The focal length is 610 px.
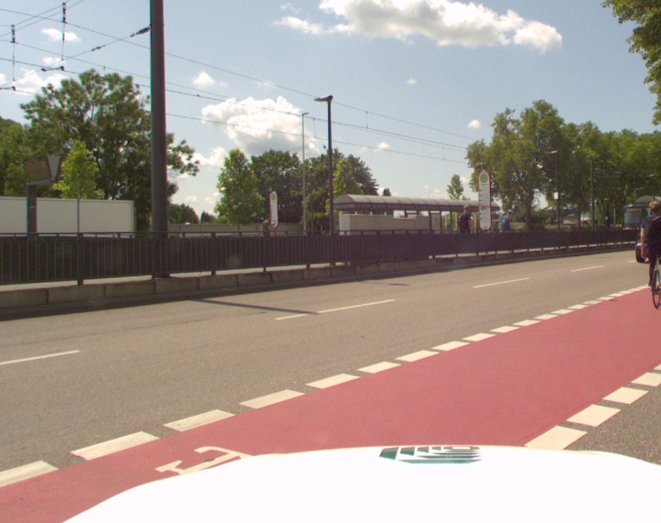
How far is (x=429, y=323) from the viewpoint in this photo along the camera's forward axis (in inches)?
360

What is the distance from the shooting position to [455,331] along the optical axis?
27.8ft

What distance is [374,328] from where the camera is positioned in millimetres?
8869

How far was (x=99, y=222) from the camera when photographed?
36.6m

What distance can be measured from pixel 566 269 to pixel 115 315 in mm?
14008

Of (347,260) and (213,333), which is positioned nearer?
(213,333)

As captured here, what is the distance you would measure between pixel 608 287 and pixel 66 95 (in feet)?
176

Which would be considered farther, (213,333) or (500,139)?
(500,139)

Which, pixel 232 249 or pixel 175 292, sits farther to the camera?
pixel 232 249

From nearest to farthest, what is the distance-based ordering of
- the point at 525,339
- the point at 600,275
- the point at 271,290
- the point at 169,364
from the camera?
the point at 169,364 < the point at 525,339 < the point at 271,290 < the point at 600,275

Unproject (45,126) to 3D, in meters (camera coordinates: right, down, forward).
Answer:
(-23.61, -11.48, 55.51)

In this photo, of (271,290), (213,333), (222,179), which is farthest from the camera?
(222,179)

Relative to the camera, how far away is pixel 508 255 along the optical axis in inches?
928

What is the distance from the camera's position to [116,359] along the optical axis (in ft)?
24.4

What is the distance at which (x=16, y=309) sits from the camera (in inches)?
432

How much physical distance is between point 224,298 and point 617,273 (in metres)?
11.4

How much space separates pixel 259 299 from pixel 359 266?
16.8 feet

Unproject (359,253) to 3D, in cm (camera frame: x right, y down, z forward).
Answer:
(92, -24, 1745)

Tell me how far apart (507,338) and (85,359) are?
16.4 feet

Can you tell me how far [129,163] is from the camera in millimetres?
58533

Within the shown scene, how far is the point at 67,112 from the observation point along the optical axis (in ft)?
191

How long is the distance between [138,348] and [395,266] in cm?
1128

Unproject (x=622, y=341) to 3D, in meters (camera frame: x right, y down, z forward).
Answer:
(3.68, 0.99, 7.29)
